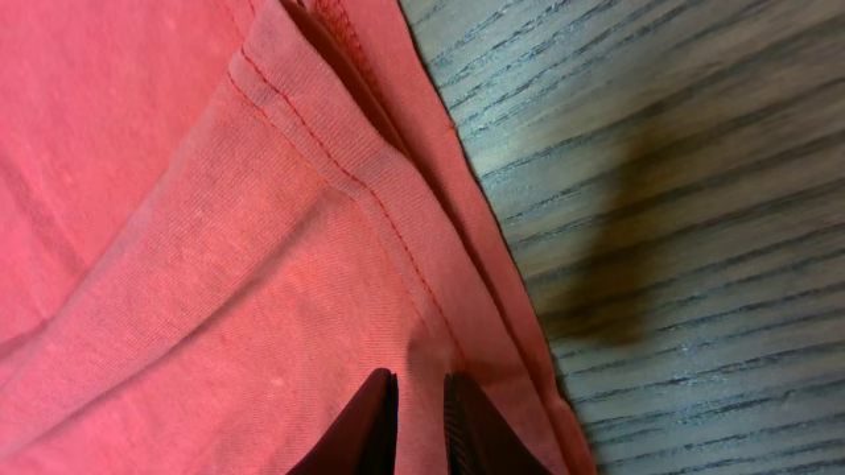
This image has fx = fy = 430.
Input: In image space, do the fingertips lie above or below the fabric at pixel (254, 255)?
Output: Below
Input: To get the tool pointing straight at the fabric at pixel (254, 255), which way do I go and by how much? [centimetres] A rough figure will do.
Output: Left 4 cm; up 2 cm
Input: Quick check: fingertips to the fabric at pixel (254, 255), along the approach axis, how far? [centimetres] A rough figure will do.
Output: 3 cm
